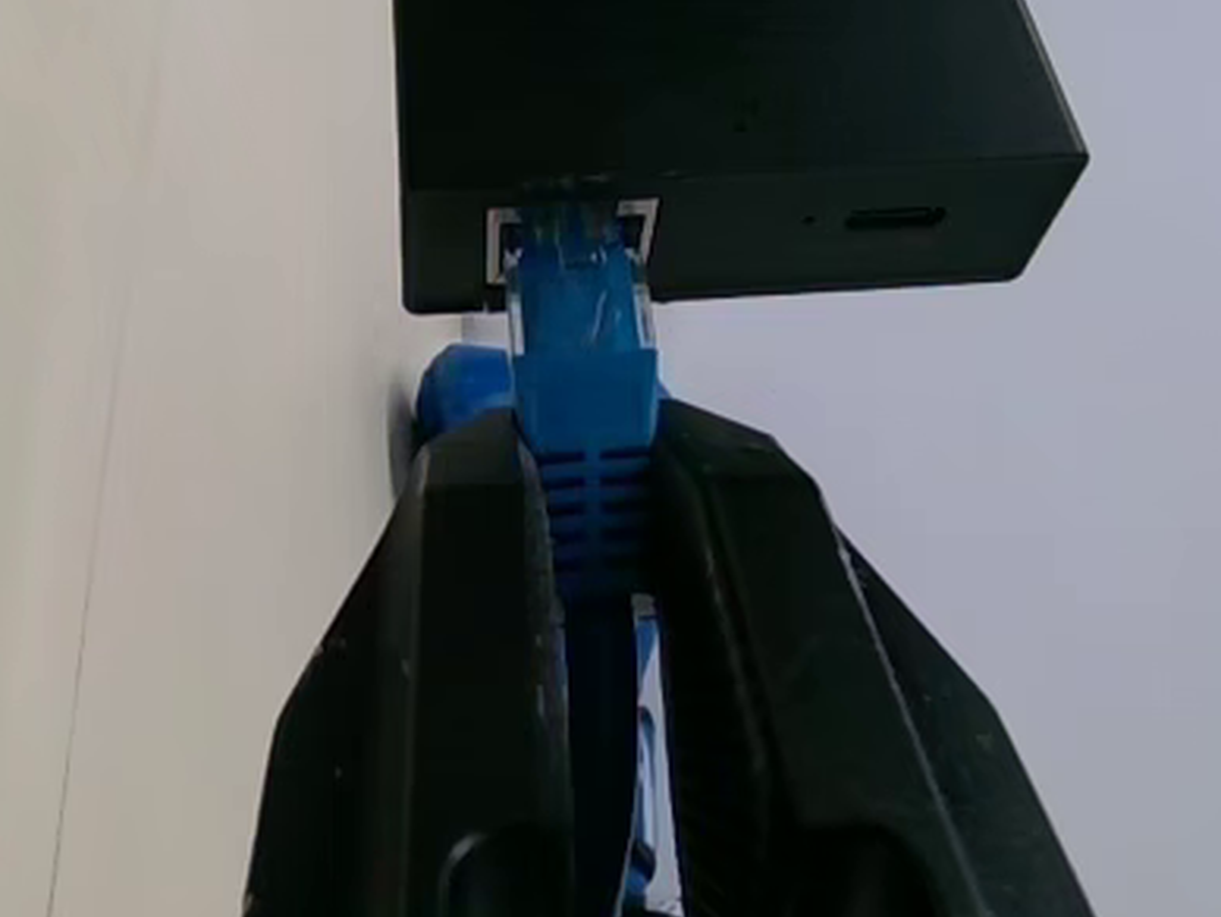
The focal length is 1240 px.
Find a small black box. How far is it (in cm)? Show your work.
Pixel: (839, 114)
Endpoints: (401, 72), (1041, 49)
Apparent size = sqrt((1041 - 401)^2 + (72 - 49)^2) = 640 px
Actual size ≈ 5.6 cm
Depth = focal length * actual size / apparent size = 1240 * 5.6 / 640 = 10.8 cm
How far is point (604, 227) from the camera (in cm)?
10.3
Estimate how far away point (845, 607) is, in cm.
6.7
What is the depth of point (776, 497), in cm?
7.6
